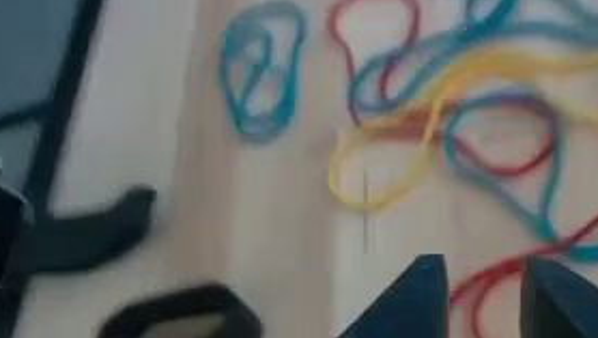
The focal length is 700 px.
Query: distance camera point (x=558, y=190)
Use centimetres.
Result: 21.9 cm, roughly.
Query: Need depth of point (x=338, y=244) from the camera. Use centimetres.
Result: It's 25.0 cm away.
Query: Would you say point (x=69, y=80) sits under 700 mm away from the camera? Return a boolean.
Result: True
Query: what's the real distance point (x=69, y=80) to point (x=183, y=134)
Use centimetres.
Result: It's about 9.5 cm.
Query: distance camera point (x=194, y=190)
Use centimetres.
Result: 29.9 cm.
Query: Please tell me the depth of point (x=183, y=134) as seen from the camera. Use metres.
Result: Around 0.320 m.
